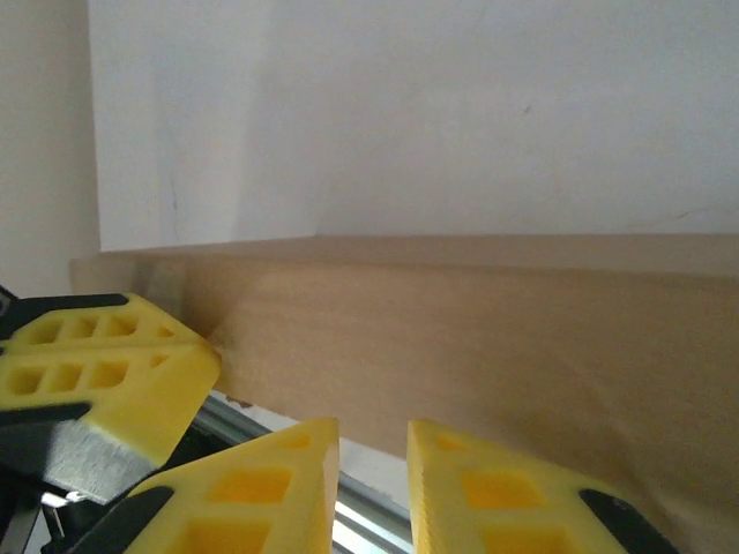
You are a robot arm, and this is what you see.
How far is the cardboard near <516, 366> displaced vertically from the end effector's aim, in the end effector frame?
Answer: up: 1.4 centimeters
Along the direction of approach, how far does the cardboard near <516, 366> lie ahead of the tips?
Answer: 0.7 centimeters
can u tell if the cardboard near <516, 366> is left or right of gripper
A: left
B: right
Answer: B
